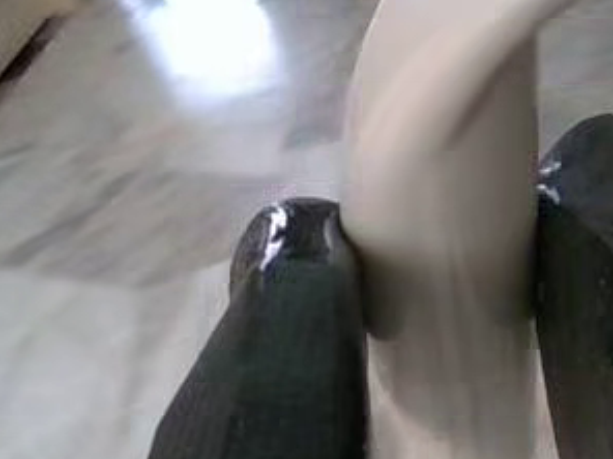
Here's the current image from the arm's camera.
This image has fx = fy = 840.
- How far is the cream handle at (452, 230) from me, looking through this camera? Report lengths in cm.
- About 8 centimetres from the camera.
- Distance of the point at (398, 218) from the lens? Report lengths in cm.
- Roughly 8 centimetres from the viewpoint.
- Which one is deeper in the image, the point at (524, 447) or the point at (539, 327)?
- The point at (524, 447), by depth.
- For the point at (477, 81) and the point at (504, 422), whose distance to the camera is larger?
- Looks like the point at (504, 422).
- Camera distance of the point at (466, 238)? Report lengths in cm.
- Roughly 8 centimetres.
- Report the depth value at the point at (510, 118). Report lengths in cm.
- Approximately 8 centimetres.
- Between the cream handle at (452, 230) and the point at (524, 447), what's the distance? Report lengths in cm.
- About 5 centimetres, straight-line.
